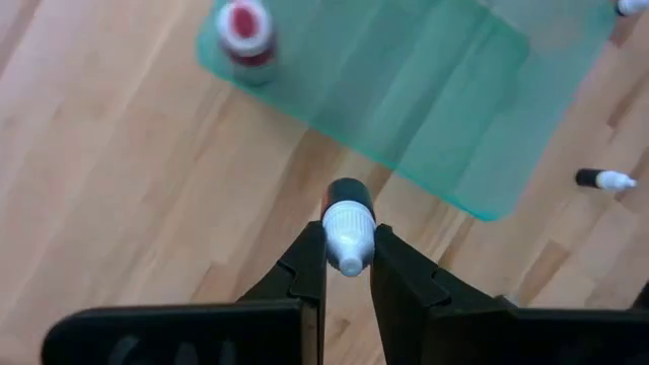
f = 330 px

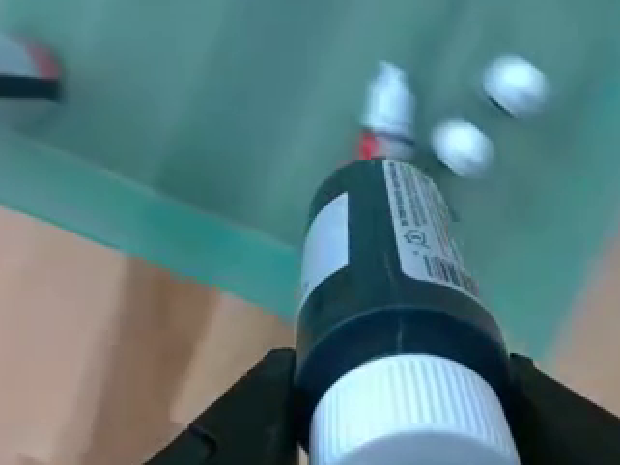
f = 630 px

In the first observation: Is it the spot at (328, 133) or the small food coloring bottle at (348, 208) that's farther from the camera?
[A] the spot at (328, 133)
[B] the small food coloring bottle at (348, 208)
[A] the spot at (328, 133)
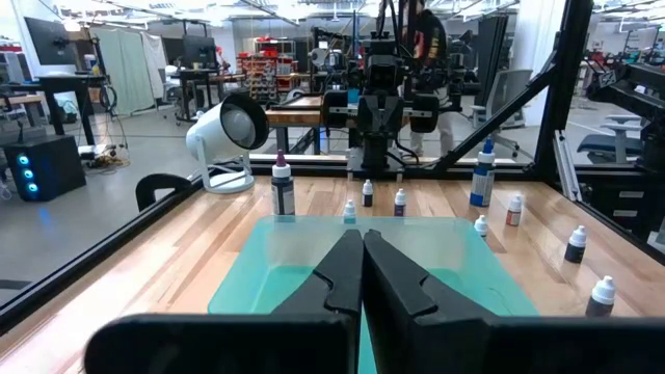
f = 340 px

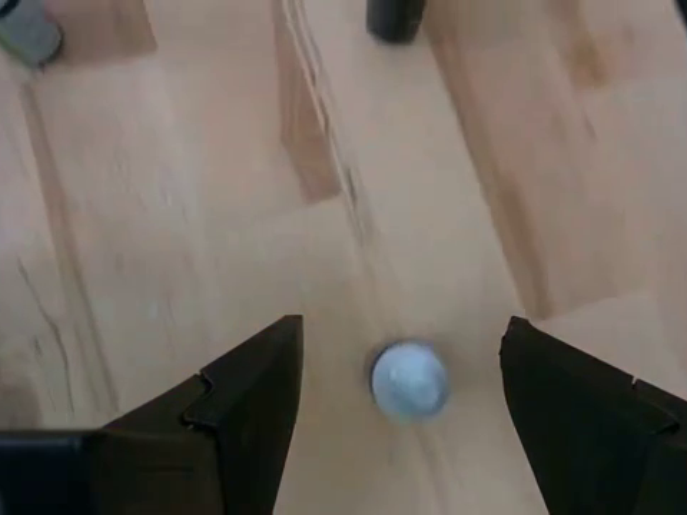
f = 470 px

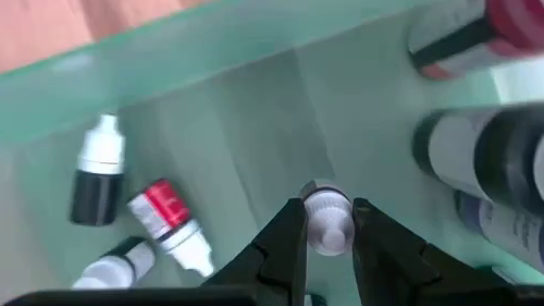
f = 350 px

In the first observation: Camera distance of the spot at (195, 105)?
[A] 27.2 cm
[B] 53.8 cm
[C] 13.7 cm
[A] 27.2 cm
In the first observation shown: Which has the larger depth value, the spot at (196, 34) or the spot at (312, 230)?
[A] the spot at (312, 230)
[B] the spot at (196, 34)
[B] the spot at (196, 34)
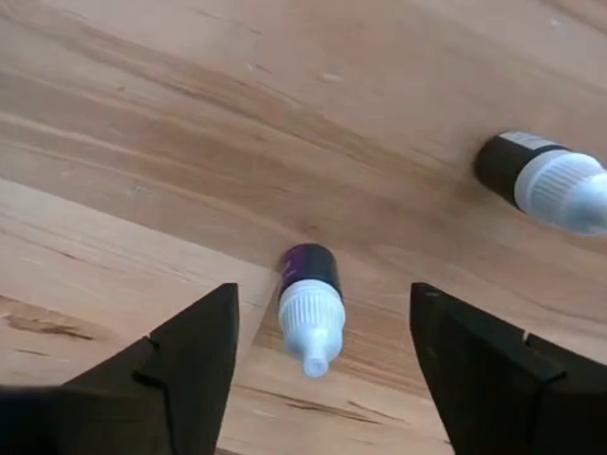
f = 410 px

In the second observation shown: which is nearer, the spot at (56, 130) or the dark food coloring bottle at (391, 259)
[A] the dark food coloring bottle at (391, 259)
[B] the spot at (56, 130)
[A] the dark food coloring bottle at (391, 259)
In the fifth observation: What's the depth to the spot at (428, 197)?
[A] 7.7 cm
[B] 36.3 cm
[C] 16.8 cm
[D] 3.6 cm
[C] 16.8 cm
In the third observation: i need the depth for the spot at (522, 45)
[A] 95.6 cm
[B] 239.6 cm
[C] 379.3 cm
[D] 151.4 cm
[C] 379.3 cm
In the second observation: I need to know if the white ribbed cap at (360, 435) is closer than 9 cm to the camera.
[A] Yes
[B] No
[A] Yes
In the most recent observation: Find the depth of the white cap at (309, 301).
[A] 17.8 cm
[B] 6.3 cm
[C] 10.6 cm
[C] 10.6 cm
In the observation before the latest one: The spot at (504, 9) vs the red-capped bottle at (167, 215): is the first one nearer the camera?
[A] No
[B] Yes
[B] Yes
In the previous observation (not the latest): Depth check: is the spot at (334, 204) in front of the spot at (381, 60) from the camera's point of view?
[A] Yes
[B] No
[A] Yes
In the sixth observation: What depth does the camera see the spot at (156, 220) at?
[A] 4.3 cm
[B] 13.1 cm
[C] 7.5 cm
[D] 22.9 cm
[B] 13.1 cm
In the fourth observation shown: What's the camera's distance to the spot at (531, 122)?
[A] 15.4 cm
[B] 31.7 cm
[A] 15.4 cm
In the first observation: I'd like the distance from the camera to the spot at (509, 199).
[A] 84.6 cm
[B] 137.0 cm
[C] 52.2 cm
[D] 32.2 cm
[D] 32.2 cm
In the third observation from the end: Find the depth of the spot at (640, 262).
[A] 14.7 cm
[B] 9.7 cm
[A] 14.7 cm
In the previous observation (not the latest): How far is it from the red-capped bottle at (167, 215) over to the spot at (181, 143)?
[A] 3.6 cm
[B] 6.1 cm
[A] 3.6 cm
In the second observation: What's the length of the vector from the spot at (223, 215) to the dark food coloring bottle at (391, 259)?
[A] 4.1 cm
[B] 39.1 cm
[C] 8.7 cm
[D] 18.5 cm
[D] 18.5 cm
